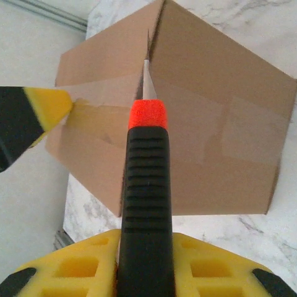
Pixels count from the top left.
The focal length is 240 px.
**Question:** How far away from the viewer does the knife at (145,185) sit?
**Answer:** 7.1 centimetres

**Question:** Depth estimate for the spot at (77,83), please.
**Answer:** 23.5 centimetres

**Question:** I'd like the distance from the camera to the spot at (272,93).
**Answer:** 20.9 centimetres

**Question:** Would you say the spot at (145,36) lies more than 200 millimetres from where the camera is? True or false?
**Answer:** false

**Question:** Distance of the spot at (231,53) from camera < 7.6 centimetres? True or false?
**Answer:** false

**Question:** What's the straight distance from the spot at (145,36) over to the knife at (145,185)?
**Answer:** 10.7 centimetres

